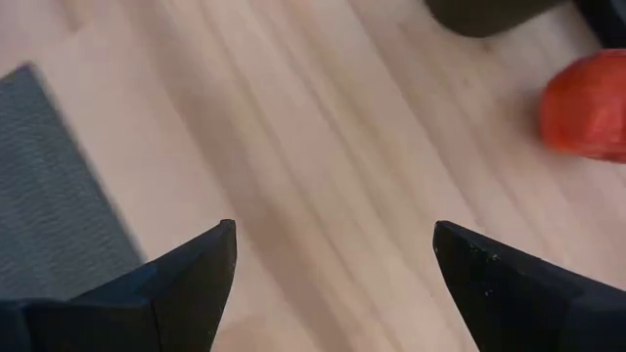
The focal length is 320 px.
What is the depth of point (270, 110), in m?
0.23
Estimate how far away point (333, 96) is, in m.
0.23
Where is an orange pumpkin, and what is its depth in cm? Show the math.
Pixel: (583, 102)
Edge pixels: (583, 59), (583, 155)
Apparent size = 155 - 59 = 96 px
True size ≈ 5.5 cm
Distance from the camera = focal length · true size / apparent size = 320 · 5.5 / 96 = 18.3 cm
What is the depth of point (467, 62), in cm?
22.3
